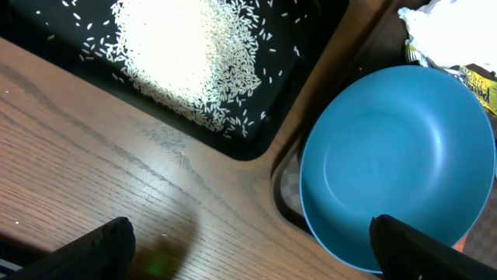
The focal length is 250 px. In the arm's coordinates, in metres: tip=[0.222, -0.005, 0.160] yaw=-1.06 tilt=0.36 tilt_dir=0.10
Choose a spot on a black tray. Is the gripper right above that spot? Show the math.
Black tray: at (25, 30)
Going straight down, the gripper lands at: (225, 156)
Gap right in the picture ≈ -0.177 m
Gap up in the picture ≈ 0.112 m
Picture right, in the arm's axes = (cos(yaw), sin(yaw)) = (cos(-1.06), sin(-1.06)) = (0.489, -0.872)
Picture up, in the arm's axes = (-sin(yaw), cos(yaw)) = (0.872, 0.489)
Move = gap right · picture right + gap up · picture up = -0.177 · (0.489, -0.872) + 0.112 · (0.872, 0.489) = (0.011, 0.209) m
New position = tip + move = (0.222, -0.005) + (0.011, 0.209) = (0.233, 0.204) m
Length of the move = √(0.011² + 0.209²) = 0.209 m
Lined up (within 0.02 m)? 0.209 ≥ 0.02, so no
